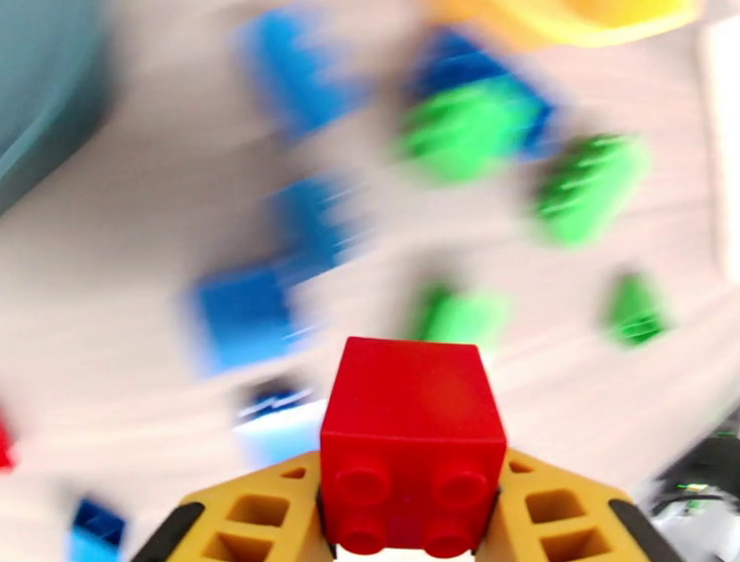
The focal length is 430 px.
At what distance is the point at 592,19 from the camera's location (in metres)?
0.181

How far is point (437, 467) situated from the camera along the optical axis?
6.4 centimetres

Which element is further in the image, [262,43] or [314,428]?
[314,428]

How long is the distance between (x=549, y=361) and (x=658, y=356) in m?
0.117

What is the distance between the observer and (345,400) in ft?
0.241

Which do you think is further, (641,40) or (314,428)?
(641,40)

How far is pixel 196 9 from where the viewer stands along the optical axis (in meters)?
0.139

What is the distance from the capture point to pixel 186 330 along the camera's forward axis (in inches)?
6.38

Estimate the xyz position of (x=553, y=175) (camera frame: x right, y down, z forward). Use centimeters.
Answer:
(9.2, -5.3, 19.5)

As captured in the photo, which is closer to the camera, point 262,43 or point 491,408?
point 491,408

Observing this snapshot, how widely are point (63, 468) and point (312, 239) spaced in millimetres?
177

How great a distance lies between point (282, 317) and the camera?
141 mm

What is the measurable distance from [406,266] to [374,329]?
1.20 inches

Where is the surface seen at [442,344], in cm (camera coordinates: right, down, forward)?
(1.7, 1.5, 9.6)

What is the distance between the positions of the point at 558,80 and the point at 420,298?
13.9cm

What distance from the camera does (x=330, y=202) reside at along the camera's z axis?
0.139 meters

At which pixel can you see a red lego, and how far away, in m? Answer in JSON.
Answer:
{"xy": [414, 425], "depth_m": 0.067}

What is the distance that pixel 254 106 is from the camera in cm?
15.5
